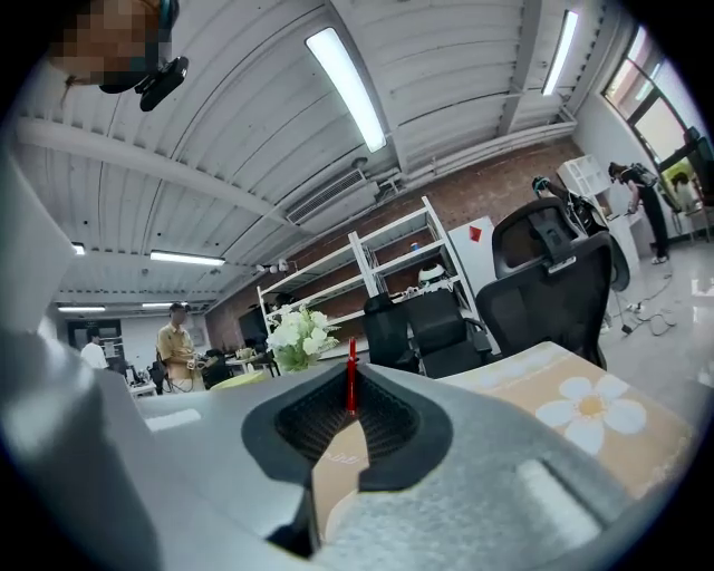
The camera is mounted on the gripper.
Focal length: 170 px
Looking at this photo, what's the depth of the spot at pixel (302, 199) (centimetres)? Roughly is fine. 233
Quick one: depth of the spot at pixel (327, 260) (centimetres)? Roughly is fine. 231
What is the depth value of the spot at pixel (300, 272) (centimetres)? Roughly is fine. 246
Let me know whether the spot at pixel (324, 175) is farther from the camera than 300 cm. No
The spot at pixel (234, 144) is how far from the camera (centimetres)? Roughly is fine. 118
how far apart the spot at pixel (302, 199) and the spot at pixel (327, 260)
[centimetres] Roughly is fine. 102
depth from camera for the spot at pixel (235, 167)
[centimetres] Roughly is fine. 143
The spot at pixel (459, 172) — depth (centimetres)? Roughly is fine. 211
